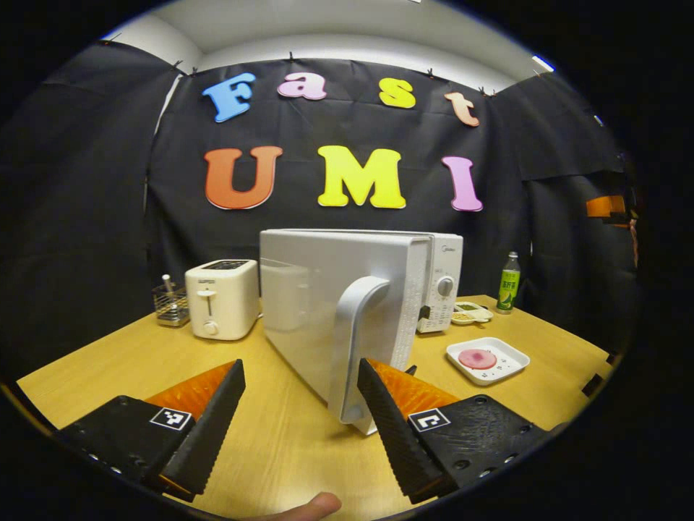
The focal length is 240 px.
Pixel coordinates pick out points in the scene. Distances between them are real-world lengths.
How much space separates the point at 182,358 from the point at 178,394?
32.2 cm

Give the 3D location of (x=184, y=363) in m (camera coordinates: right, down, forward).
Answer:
(-0.263, 0.200, 0.280)

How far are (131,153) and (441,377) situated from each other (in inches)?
47.64

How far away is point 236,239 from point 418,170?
815 mm

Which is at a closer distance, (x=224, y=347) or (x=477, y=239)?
(x=224, y=347)

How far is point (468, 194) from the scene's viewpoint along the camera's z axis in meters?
0.930

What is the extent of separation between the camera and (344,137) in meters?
0.841

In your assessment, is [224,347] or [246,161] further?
[246,161]

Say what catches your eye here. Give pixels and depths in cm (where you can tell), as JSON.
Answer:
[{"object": "white plate", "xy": [504, 362]}, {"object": "small wire basket", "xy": [168, 302]}, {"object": "white toaster", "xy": [216, 307], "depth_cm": 37.3}, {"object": "white microwave", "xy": [442, 278], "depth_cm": 46.6}]

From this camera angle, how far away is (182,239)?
72.3cm

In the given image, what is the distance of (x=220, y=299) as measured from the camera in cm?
37.4

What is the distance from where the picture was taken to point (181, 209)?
0.701 m

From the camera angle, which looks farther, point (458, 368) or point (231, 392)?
point (458, 368)

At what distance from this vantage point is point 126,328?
31.7cm

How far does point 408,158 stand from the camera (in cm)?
89.8

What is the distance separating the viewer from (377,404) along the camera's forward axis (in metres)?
0.100

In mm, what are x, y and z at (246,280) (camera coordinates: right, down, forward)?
(-201, 46, 434)

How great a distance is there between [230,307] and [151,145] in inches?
36.60
